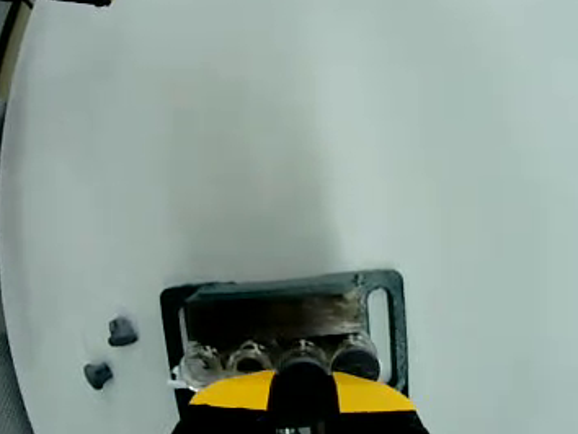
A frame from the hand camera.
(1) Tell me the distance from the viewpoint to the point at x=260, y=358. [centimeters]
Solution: 13.6 cm
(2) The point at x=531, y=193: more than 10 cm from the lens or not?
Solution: yes
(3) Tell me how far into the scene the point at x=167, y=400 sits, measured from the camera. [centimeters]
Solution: 18.6 cm
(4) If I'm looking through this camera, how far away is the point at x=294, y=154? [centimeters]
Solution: 19.3 cm
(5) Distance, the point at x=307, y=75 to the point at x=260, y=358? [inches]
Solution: 6.2 in
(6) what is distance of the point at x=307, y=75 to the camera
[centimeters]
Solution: 19.7 cm
